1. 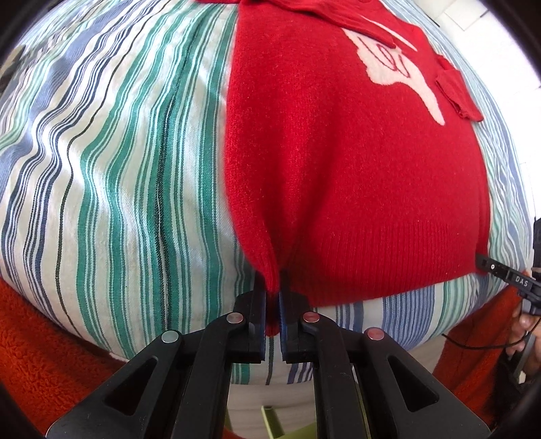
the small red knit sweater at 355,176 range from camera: 3.7 in
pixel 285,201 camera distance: 3.6 in
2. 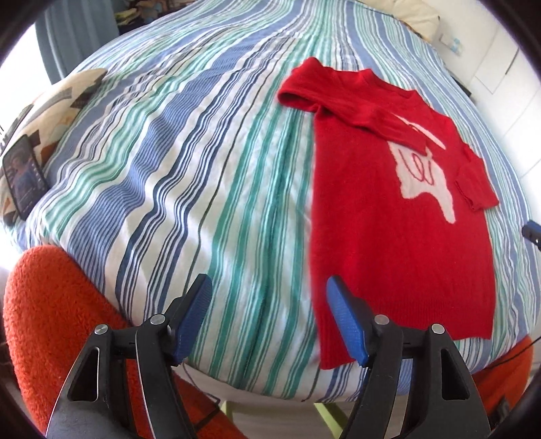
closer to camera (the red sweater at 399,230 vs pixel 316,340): pixel 316,340
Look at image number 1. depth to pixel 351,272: 3.7 in
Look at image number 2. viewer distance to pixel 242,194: 7.8 in
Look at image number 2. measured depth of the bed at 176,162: 8.1 in
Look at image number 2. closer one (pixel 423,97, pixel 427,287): pixel 427,287
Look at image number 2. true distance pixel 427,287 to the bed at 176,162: 12.1 in
